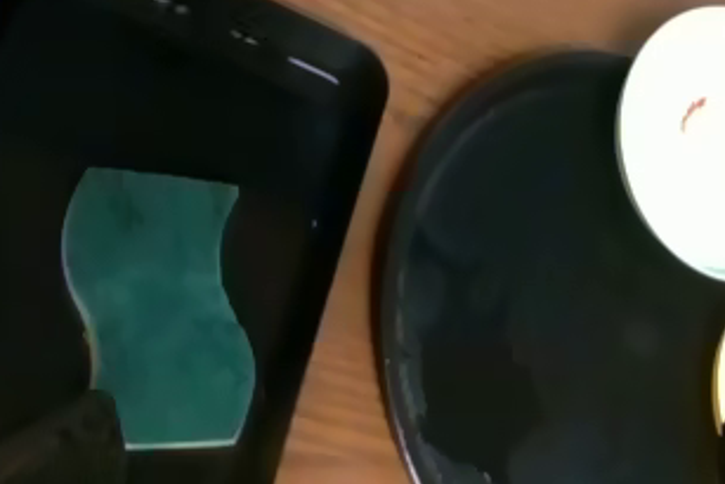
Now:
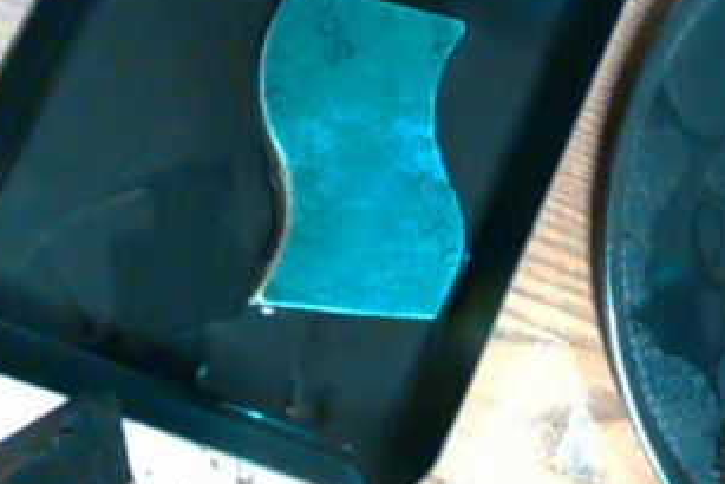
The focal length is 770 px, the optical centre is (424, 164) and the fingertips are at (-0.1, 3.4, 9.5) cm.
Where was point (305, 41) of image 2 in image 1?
[101, 214]
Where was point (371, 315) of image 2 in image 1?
[173, 447]
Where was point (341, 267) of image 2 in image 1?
[143, 407]
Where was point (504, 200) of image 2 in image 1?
[291, 333]
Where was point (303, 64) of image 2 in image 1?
[99, 235]
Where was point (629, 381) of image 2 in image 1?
out of view
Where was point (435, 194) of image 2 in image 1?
[226, 333]
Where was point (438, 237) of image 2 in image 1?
[231, 370]
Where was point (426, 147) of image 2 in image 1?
[215, 294]
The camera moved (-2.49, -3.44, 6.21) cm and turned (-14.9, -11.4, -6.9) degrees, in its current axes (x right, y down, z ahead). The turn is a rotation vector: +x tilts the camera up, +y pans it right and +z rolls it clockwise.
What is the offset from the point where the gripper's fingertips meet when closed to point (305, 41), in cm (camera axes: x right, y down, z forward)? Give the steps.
Match in image 1: (101, 214)
Lens distortion: small
Corrected for the turn = (101, 214) rotated by (14.9, 11.4, 6.9) degrees = (273, -14)
Parallax in y = -14 - 41 = -55 px
Pixels from centre = -14 - 164 = -178 px
Depth = (focal length * move down - pixels from centre * move ahead) / parallax = (770 * (-3.44) - (-178) * 6.21) / (-55) = (-2648.8 - (-1105.38)) / (-55) = -1543.42 / (-55) = 28.1 cm
Right of the camera = (x - centre x) * depth / focal length = (305 - 424) * 28.1 / 770 = -4.3 cm
Down from the camera = (y - centre y) * depth / focal length = (41 - 164) * 28.1 / 770 = -4.5 cm
From the fingertips = (right, down, depth) - fingertips = (-4.3, -4.5, 28.1) - (-0.1, 3.4, 9.5) = (-4.2, -7.9, 18.6) cm
If I closed now, would that point be between the fingertips? no
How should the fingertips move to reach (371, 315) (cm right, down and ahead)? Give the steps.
Match in image 1: (173, 447)
Lens distortion: small
Corrected for the turn = (173, 447) rotated by (14.9, 11.4, 6.9) degrees = (326, 208)
Parallax in y = 208 - 315 = -107 px
Pixels from centre = 208 - 164 = 44 px
Depth = (focal length * move down - pixels from centre * move ahead) / parallax = (770 * (-3.44) - 44 * 6.21) / (-107) = (-2648.8 - 273.24) / (-107) = -2922.04 / (-107) = 27.3 cm
Right of the camera = (x - centre x) * depth / focal length = (371 - 424) * 27.3 / 770 = -1.9 cm
Down from the camera = (y - centre y) * depth / focal length = (315 - 164) * 27.3 / 770 = 5.4 cm
From the fingertips = (right, down, depth) - fingertips = (-1.9, 5.4, 27.3) - (-0.1, 3.4, 9.5) = (-1.8, 2.0, 17.8) cm
If I closed now, would that point be between the fingertips? no
